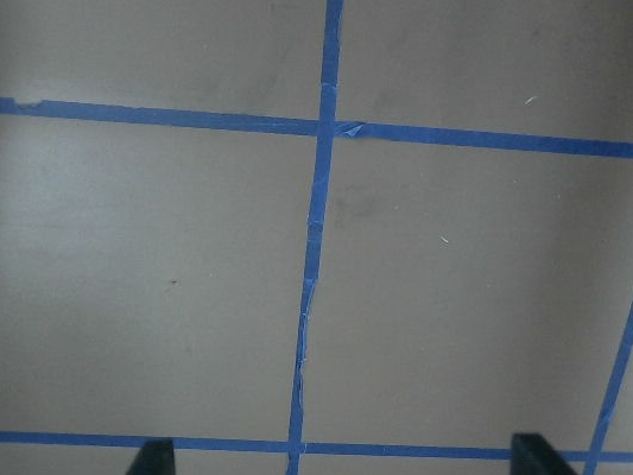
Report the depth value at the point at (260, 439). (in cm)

Around 40.9 cm.

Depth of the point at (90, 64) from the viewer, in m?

It's roughly 0.325 m from the lens.

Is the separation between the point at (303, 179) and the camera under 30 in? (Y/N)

Y

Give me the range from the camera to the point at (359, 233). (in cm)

36.9 cm, roughly.

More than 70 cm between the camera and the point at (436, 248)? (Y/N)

N

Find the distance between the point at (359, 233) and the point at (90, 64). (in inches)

roughly 7.7 in

